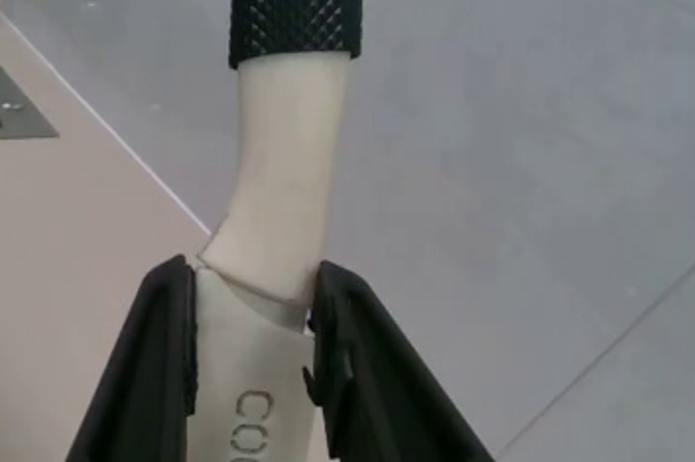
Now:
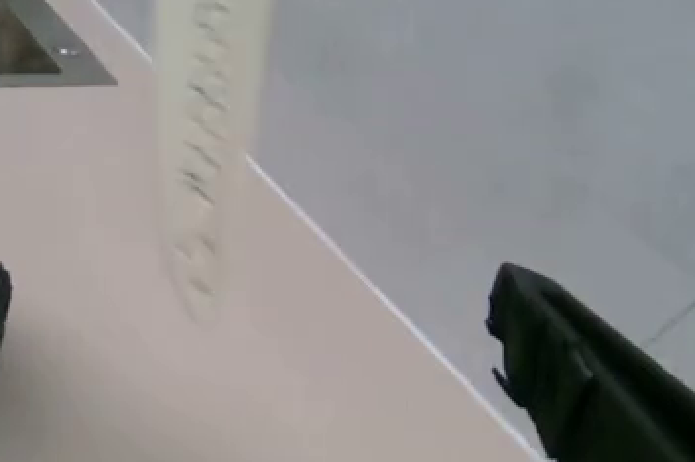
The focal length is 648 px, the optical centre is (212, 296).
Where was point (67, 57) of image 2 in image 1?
[10, 111]
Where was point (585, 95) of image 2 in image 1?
[498, 158]
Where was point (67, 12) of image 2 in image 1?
[13, 67]
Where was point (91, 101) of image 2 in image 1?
[34, 154]
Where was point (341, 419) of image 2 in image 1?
out of view
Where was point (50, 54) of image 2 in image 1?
out of view
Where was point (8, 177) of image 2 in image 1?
out of view
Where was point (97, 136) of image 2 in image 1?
[35, 191]
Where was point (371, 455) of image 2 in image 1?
out of view
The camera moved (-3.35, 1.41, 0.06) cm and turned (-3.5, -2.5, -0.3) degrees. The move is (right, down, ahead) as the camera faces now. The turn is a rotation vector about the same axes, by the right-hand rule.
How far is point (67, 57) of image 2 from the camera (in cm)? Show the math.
In image 1: (10, 111)
Lens distortion: small
Without the rotation = (10, 111) rotated by (3.5, 2.5, 0.3) degrees = (38, 69)
Disparity in x = 38 - 67 = -29 px
Pixels from centre = 38 - 212 = -174 px
Depth = (focal length * move right - pixels from centre * move ahead) / disparity = (648 * (-3.35) - (-174) * 0.06) / (-29) = (-2170.8 - (-10.44)) / (-29) = -2160.36 / (-29) = 74.5 cm
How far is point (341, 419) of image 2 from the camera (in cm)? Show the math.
In image 1: out of view, so can't triangulate
Depth: about 49.9 cm
